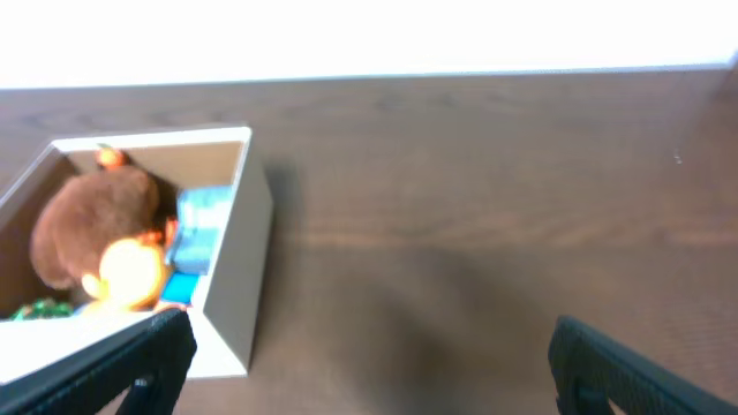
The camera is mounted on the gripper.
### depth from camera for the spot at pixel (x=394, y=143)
Depth: 48.4 centimeters.

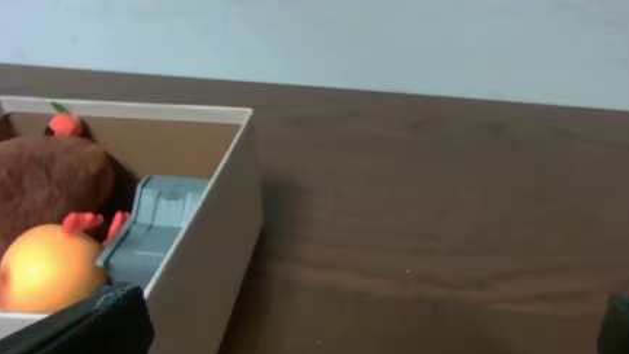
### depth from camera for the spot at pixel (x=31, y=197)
Depth: 28.9 centimeters.

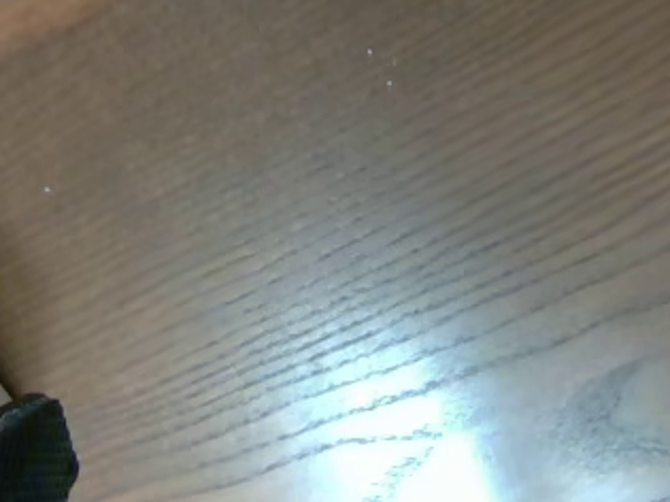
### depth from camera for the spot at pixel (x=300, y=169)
Depth: 22.6 centimeters.

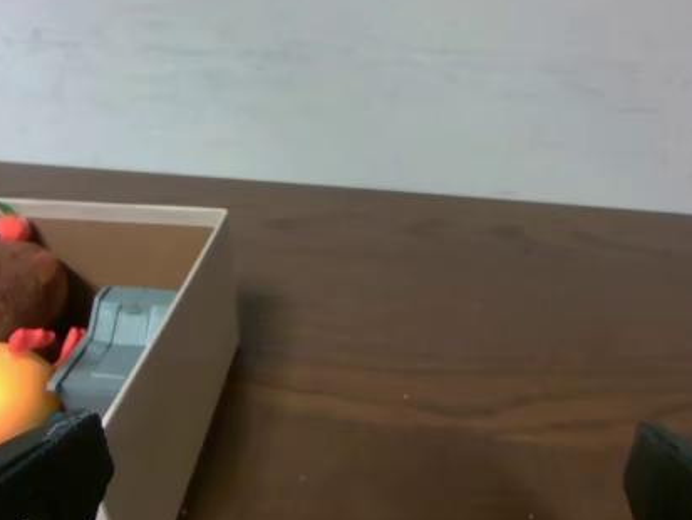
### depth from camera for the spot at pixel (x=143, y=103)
Depth: 59.2 centimeters.

